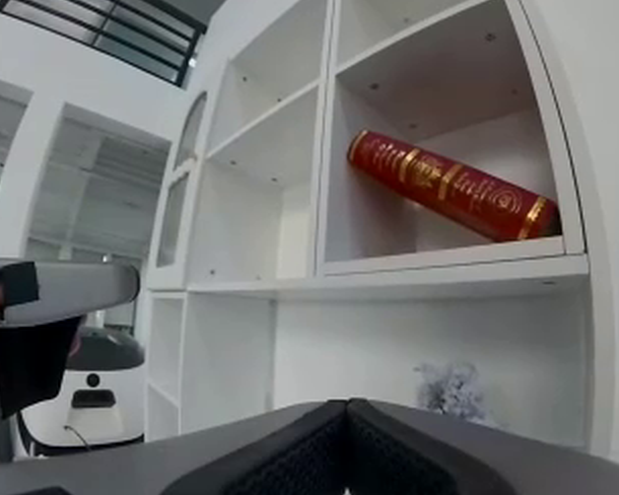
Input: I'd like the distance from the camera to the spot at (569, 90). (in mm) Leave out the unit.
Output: 191
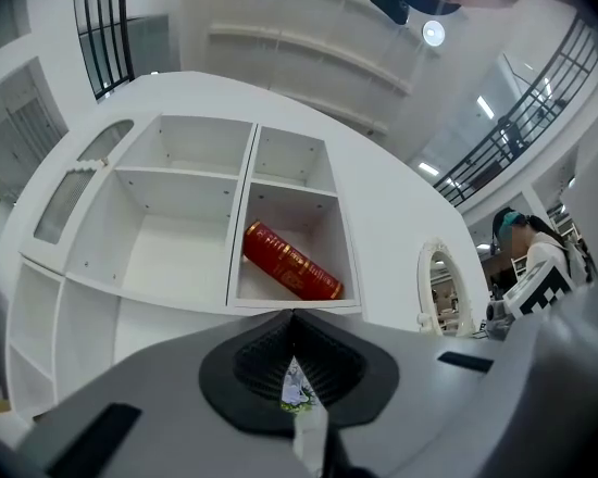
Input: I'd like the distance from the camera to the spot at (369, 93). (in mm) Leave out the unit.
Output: 2956
